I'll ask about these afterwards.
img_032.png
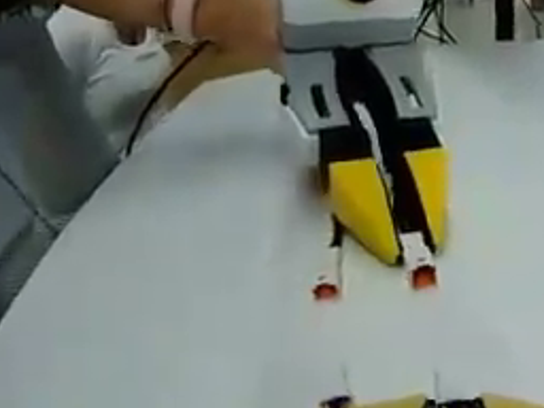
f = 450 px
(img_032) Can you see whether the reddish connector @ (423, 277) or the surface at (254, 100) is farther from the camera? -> The surface at (254, 100) is the farther one.
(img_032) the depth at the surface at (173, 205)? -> Roughly 11.4 in.
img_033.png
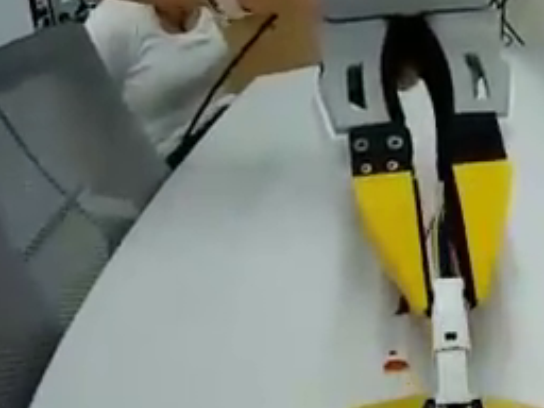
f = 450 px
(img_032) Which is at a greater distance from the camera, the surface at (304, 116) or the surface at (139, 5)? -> The more distant is the surface at (139, 5).
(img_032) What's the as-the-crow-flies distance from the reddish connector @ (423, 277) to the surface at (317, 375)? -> 2.4 in
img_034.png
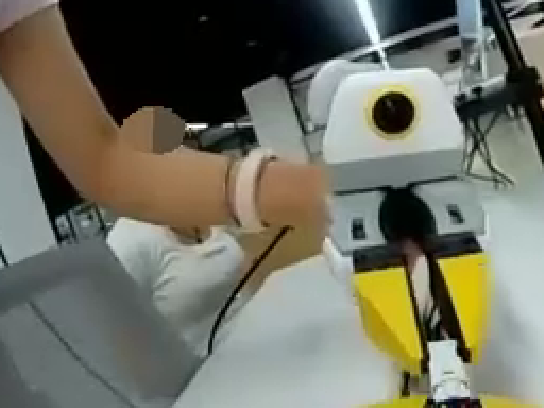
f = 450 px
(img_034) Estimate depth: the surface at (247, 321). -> The depth is 19.3 in.
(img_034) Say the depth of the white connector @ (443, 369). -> The depth is 5.0 in.
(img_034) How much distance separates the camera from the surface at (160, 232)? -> Somewhere near 32.5 in.
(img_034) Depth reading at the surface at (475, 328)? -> That's 5.4 in.
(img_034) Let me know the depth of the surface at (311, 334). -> About 14.7 in from the camera.
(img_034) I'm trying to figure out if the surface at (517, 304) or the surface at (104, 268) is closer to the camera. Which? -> the surface at (517, 304)
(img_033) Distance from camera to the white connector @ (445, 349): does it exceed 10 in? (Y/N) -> N.
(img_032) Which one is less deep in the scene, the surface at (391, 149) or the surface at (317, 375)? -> The surface at (317, 375), I think.
